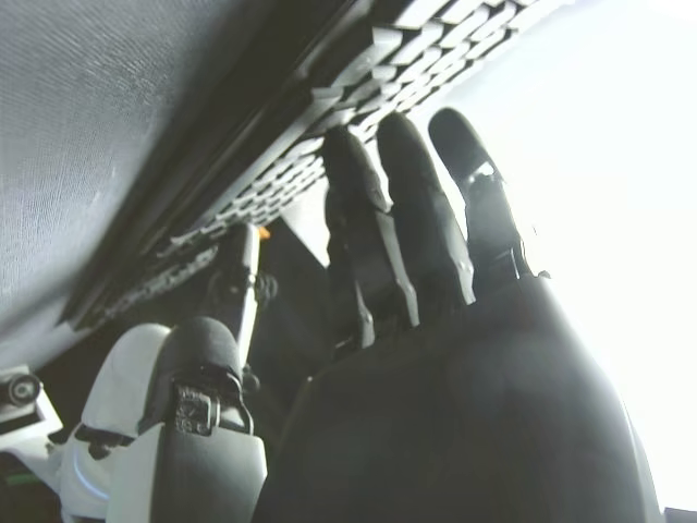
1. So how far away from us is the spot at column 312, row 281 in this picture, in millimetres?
The camera is 588 millimetres from the spot at column 312, row 281.
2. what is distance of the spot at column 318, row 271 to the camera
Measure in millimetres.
590 millimetres or so.
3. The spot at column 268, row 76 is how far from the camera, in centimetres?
About 9.5 centimetres from the camera.
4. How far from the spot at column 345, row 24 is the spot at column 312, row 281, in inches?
Close to 20.3 inches.
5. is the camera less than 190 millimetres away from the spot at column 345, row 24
Yes
